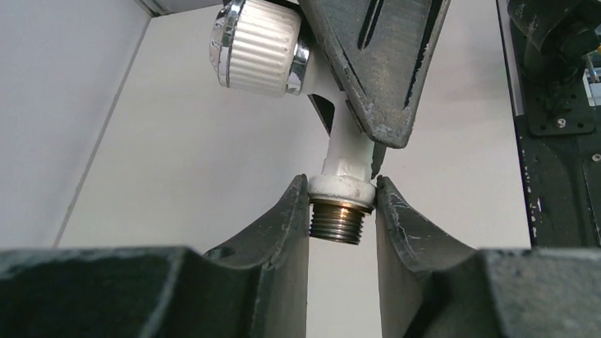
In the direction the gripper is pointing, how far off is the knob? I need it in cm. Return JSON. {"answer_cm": 2.8}
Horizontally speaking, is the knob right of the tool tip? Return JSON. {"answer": false}
